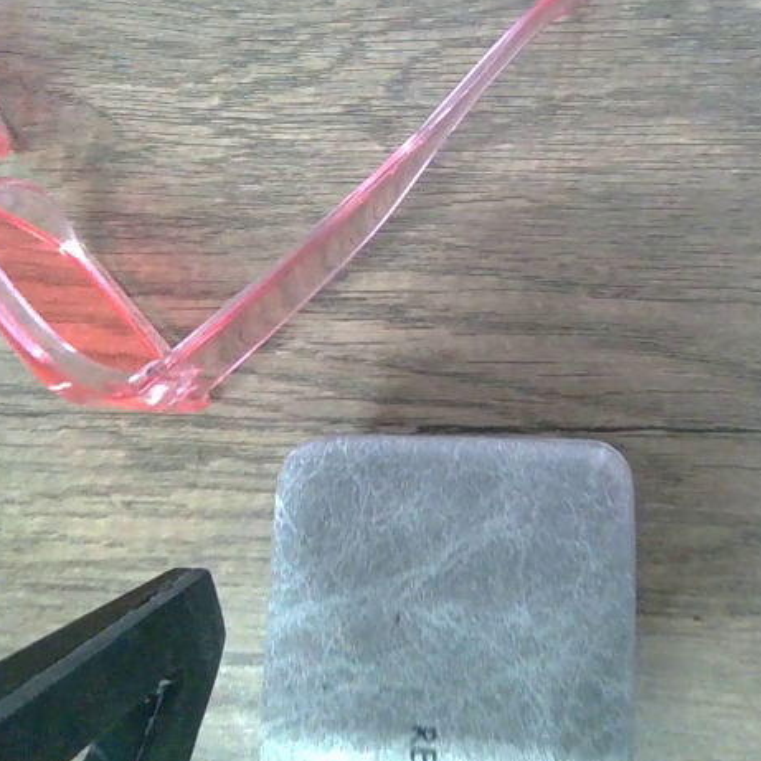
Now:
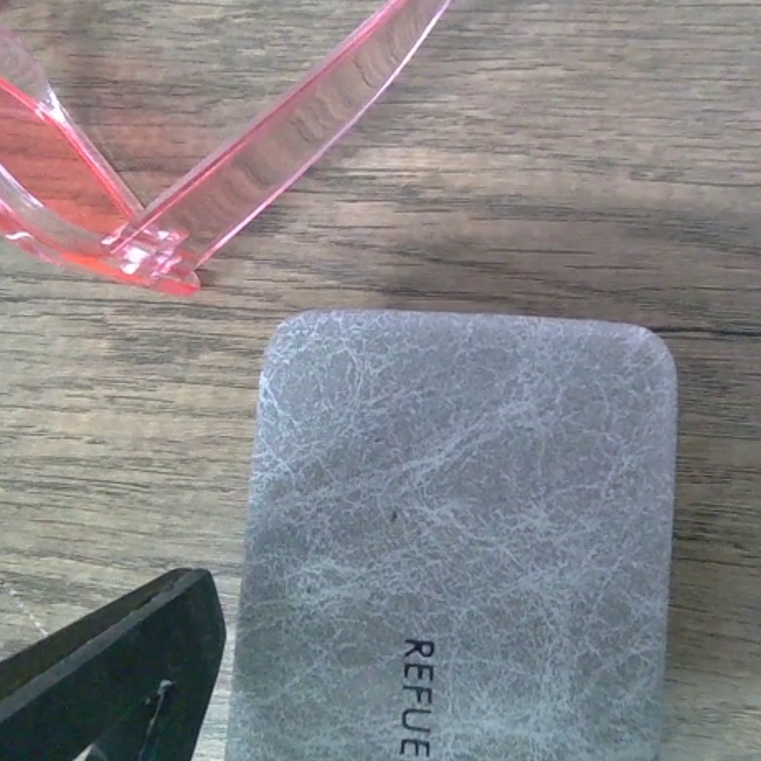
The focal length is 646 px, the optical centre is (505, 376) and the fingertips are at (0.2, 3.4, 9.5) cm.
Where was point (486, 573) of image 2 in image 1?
[478, 666]
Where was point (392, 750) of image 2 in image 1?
out of view
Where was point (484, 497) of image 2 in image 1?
[475, 600]
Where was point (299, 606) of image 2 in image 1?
[316, 701]
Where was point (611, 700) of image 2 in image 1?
out of view
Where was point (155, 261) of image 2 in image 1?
[175, 392]
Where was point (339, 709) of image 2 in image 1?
out of view
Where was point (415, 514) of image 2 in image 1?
[415, 616]
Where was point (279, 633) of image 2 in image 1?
[300, 726]
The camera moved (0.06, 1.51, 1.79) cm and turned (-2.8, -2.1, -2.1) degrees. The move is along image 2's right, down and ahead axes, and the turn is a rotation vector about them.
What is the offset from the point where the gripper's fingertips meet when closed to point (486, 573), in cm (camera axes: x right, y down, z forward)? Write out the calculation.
Same point in image 1: (478, 666)
Lens distortion: small
With the camera's turn undone = (478, 666) rotated by (2.8, 2.1, 2.1) degrees = (492, 628)
Disparity in y = 628 - 573 = 55 px
Pixels from centre = 628 - 376 = 252 px
Depth = (focal length * move down - pixels from centre * move ahead) / disparity = (646 * 1.51 - 252 * 1.79) / 55 = (975.46 - 451.08) / 55 = 524.38 / 55 = 9.5 cm
Right of the camera = (x - centre x) * depth / focal length = (486 - 505) * 9.5 / 646 = -0.3 cm
Down from the camera = (y - centre y) * depth / focal length = (573 - 376) * 9.5 / 646 = 2.9 cm
Offset = (right, down, depth) - fingertips = (-0.3, 2.9, 9.5) - (0.2, 3.4, 9.5) = (-0.5, -0.5, 0.0) cm
Would closing now pinch that exact spot? yes
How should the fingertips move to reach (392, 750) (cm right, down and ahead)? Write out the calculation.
Same point in image 1: out of view, so can't triangulate
Depth ~ 9.1 cm
Right of the camera = (x - centre x) * depth / focal length = (392 - 505) * 9.1 / 646 = -1.6 cm
Down from the camera = (y - centre y) * depth / focal length = (750 - 376) * 9.1 / 646 = 5.3 cm
Offset = (right, down, depth) - fingertips = (-1.6, 5.3, 9.1) - (0.2, 3.4, 9.5) = (-1.8, 1.9, -0.4) cm
Would closing now pinch that exact spot? maybe
